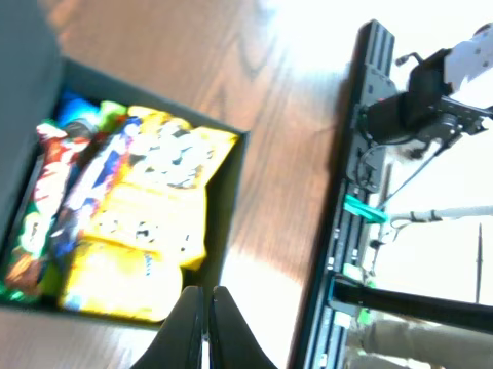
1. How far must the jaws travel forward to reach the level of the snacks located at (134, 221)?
17.9 cm
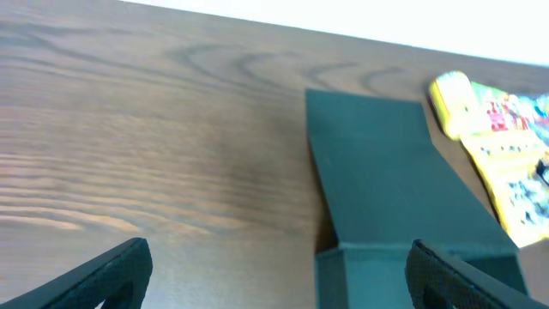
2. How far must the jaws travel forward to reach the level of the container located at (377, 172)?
24.5 cm
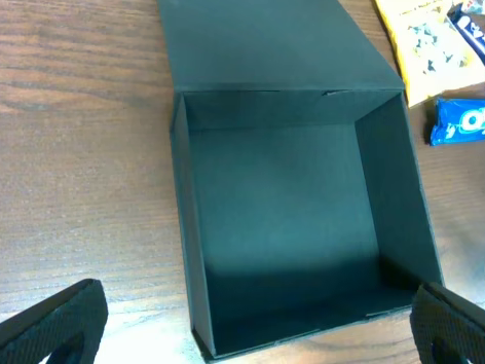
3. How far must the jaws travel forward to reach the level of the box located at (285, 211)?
20.8 cm
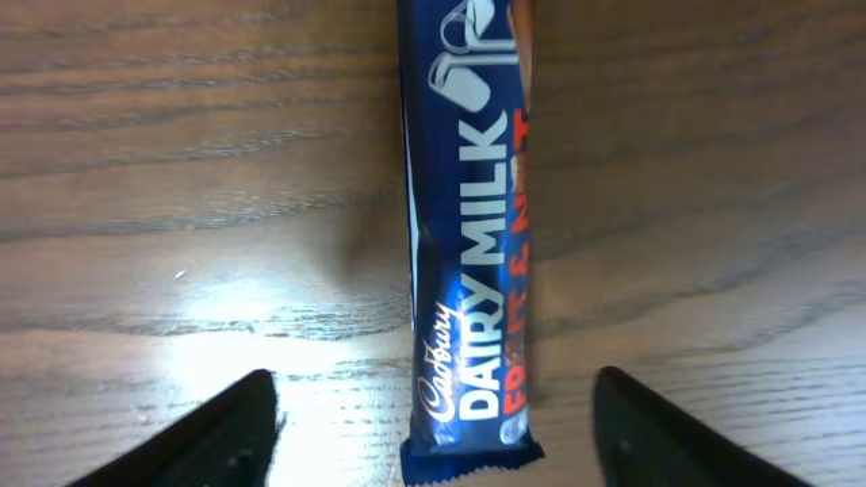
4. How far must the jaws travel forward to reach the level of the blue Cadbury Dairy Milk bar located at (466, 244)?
1.4 cm
